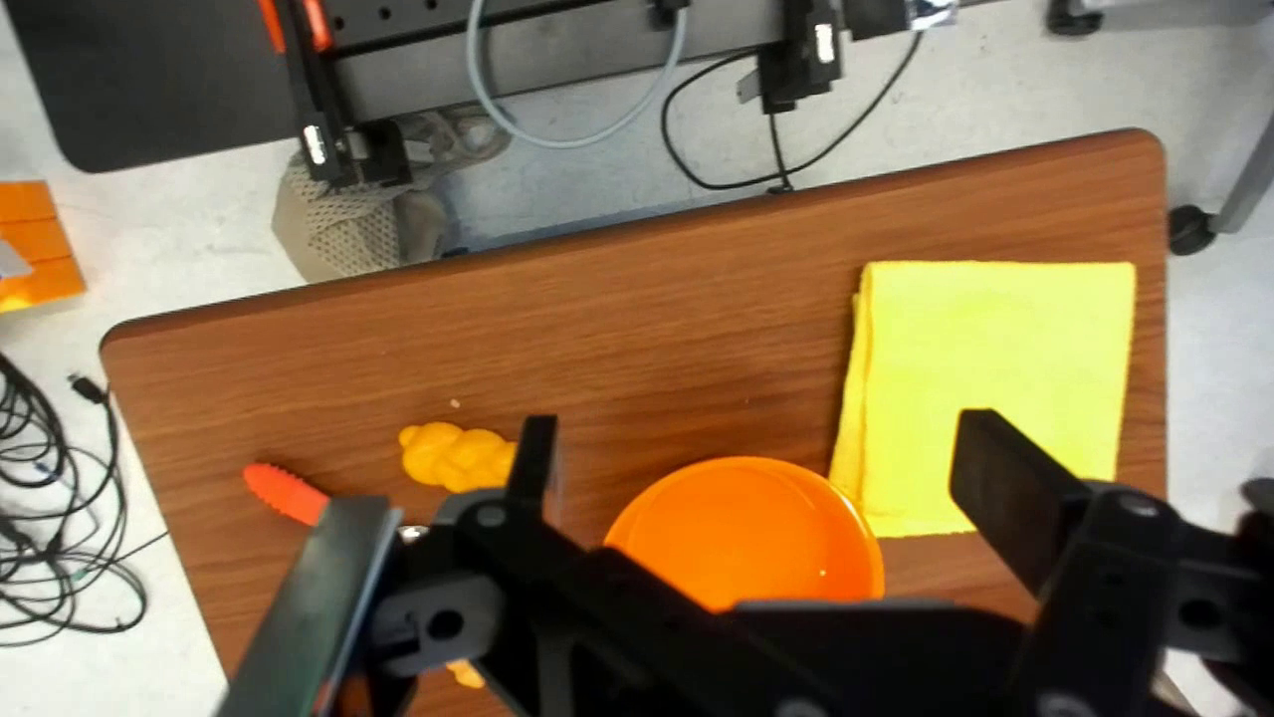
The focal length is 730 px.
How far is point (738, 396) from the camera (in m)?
0.42
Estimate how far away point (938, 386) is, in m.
0.41
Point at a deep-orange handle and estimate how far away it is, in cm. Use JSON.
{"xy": [284, 493], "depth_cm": 41.6}
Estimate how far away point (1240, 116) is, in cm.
109.7
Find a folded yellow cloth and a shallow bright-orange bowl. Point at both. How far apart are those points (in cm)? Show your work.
Folded yellow cloth: pixel (995, 369), depth ≈ 40.3 cm
Shallow bright-orange bowl: pixel (746, 529), depth ≈ 43.2 cm
Offset across the image ≈ 16.3 cm
Depth offset = 43.2 - 40.3 = 2.9 cm
Distance = √(offset across the image² + depth offset²) = √(16.3² + 2.9²) = 16.6 cm
